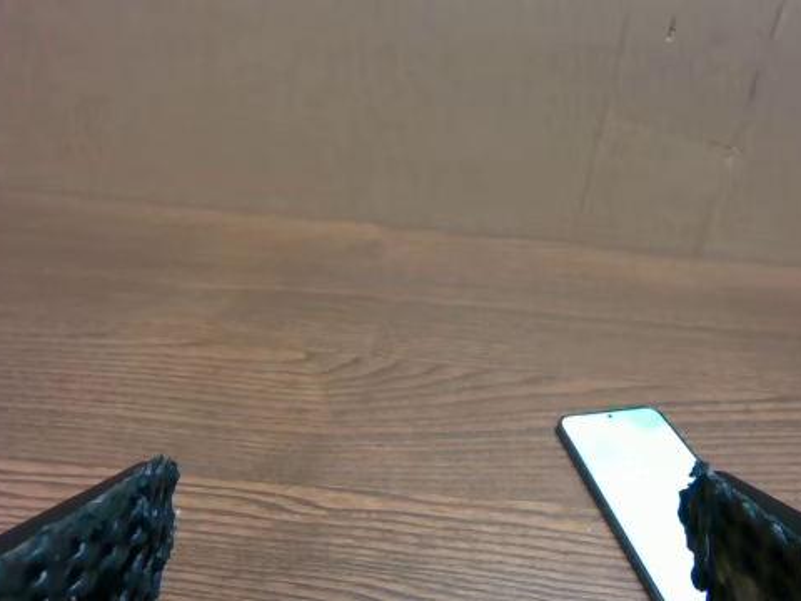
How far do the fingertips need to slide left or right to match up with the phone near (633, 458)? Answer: 12.0 centimetres to the right
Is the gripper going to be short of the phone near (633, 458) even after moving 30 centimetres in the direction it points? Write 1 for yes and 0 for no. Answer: 0
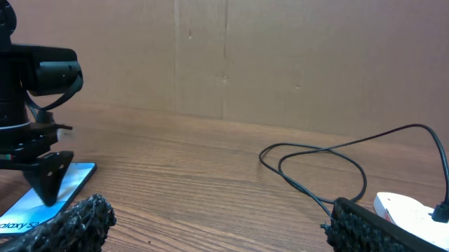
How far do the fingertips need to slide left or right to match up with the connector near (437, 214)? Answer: 25.9 centimetres to the right
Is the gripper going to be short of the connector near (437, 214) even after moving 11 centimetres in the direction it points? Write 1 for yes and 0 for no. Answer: 1
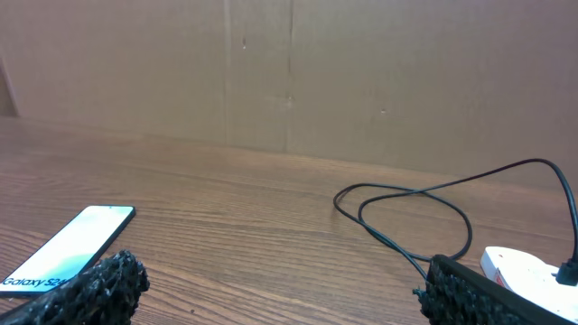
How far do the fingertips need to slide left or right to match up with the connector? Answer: 25.8 centimetres to the right
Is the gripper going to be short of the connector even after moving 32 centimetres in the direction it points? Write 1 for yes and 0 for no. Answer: 0
